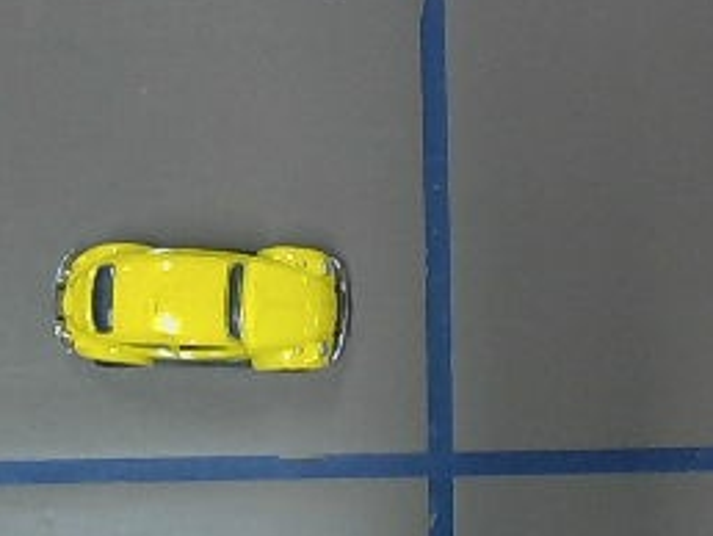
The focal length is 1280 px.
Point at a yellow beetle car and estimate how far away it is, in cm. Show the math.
Pixel: (131, 302)
Opposite edges: (56, 305), (346, 310)
Apparent size = sqrt((346 - 56)^2 + (310 - 305)^2) = 290 px
Actual size: about 11.2 cm
Depth = focal length * actual size / apparent size = 1280 * 11.2 / 290 = 49.4 cm
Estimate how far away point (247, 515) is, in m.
0.52
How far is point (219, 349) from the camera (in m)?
0.48
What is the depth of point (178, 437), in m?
0.52
